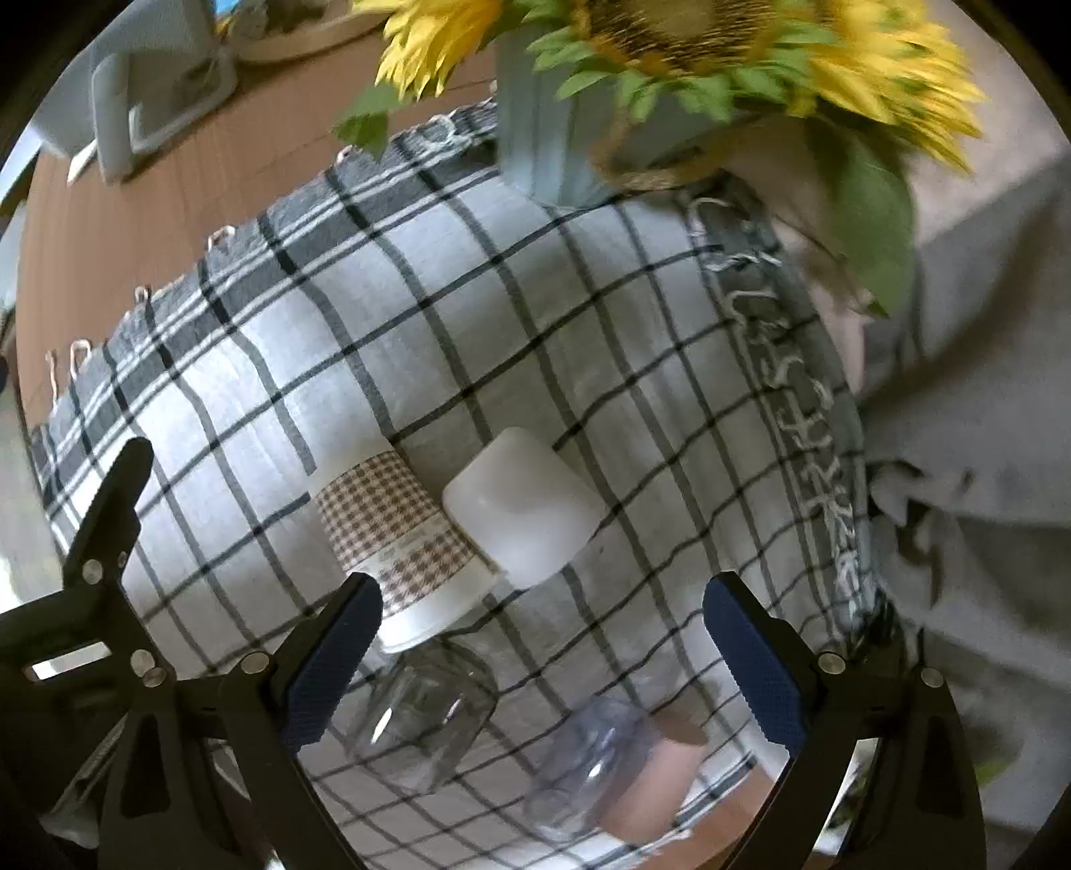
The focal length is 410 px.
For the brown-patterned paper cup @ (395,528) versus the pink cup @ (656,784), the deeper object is the pink cup.
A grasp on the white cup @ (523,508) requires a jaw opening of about 7 centimetres.
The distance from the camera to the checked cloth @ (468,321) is 24 centimetres.
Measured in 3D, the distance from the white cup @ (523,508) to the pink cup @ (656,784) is 25 centimetres.
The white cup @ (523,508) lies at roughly 19 centimetres from the camera.
